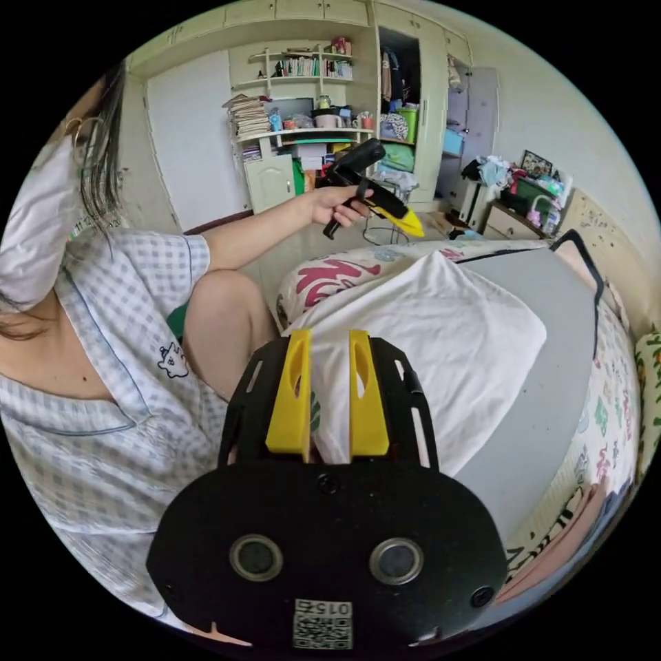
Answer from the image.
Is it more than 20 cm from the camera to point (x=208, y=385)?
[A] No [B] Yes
[B] Yes

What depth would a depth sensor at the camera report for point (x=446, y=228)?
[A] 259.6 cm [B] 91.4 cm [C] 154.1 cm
[C] 154.1 cm

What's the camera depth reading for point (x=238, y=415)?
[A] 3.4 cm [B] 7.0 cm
[B] 7.0 cm

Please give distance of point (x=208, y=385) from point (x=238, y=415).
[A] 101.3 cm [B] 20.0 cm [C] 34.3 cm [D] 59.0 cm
[C] 34.3 cm

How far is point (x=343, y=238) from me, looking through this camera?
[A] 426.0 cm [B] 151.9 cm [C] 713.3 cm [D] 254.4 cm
[B] 151.9 cm

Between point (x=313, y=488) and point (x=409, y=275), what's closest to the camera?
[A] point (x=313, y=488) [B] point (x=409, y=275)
[A] point (x=313, y=488)

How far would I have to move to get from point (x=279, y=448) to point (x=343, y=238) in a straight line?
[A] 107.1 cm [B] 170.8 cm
[B] 170.8 cm

